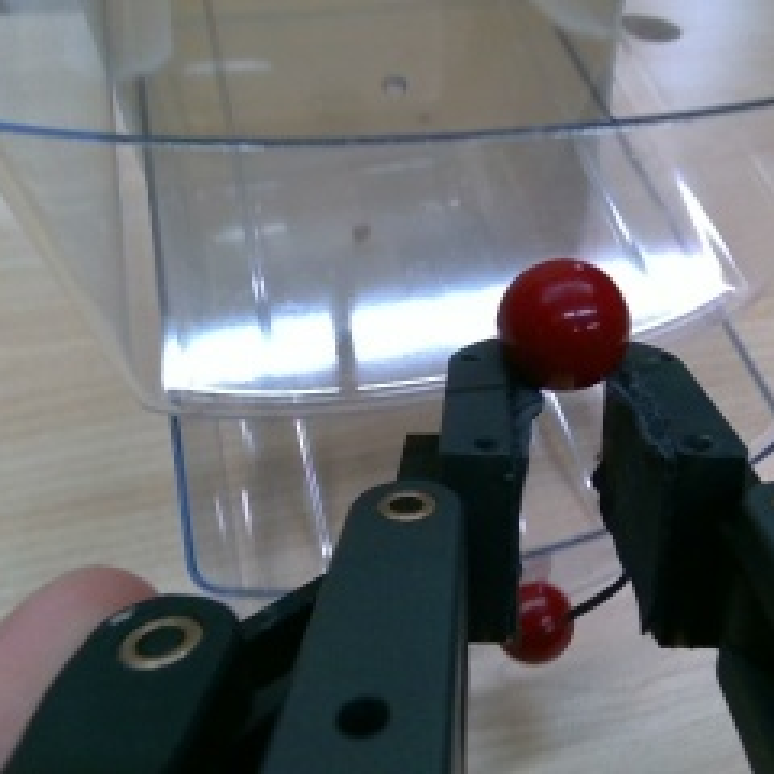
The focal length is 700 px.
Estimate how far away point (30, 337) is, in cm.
23.8
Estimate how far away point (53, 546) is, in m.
0.186
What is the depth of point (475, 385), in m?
0.095
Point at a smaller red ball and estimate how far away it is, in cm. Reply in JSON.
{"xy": [543, 620], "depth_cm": 12.9}
